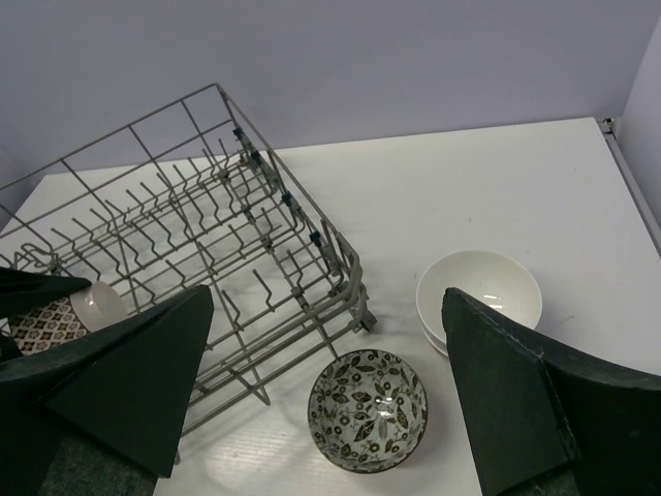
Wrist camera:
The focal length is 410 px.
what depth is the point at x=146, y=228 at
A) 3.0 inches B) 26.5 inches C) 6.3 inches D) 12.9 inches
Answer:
B
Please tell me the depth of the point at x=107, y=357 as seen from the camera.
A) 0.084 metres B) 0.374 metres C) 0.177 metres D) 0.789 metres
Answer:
A
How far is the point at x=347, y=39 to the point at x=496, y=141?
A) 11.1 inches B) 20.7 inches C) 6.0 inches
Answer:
A
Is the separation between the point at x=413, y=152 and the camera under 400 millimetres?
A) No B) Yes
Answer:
A
